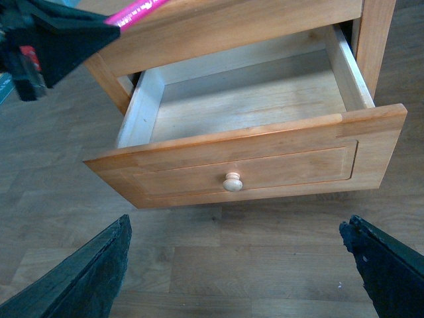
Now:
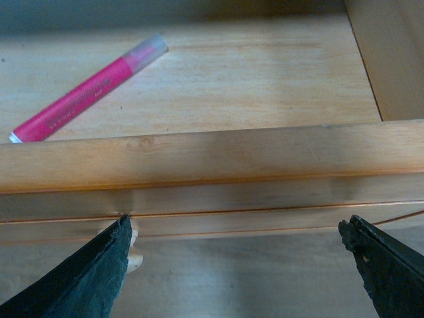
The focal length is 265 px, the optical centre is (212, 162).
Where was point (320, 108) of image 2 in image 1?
[321, 105]
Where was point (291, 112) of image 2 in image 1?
[306, 108]
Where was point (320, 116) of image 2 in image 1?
[321, 108]
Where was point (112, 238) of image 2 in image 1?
on the gripper
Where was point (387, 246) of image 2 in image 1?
on the gripper
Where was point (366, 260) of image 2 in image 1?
on the gripper
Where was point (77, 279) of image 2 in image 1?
on the gripper
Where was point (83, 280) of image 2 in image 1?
on the gripper
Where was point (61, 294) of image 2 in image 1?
on the gripper
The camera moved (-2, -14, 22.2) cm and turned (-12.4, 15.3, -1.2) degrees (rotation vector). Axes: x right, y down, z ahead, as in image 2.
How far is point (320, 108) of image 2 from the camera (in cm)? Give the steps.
In image 1: (321, 105)
Lens distortion: small
Without the rotation = (321, 105) rotated by (12.4, -15.3, 1.2) degrees = (251, 49)
Disparity in x = 251 - 320 = -69 px
Pixels from centre = 251 - 212 = 39 px
Depth = (focal length · move right - pixels from centre · move ahead) / disparity = (265 · (-2) - 39 · 22.2) / (-69) = (-530 - 865.8) / (-69) = -1395.8 / (-69) = 20.2 cm
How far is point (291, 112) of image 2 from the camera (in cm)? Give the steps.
In image 1: (306, 108)
Lens distortion: small
Without the rotation = (306, 108) rotated by (12.4, -15.3, 1.2) degrees = (237, 51)
Disparity in y = 51 - 112 = -61 px
Pixels from centre = 51 - 162 = -111 px
Depth = (focal length · move down - pixels from centre · move ahead) / disparity = (265 · (-14) - (-111) · 22.2) / (-61) = (-3710 - (-2464.2)) / (-61) = -1245.8 / (-61) = 20.4 cm
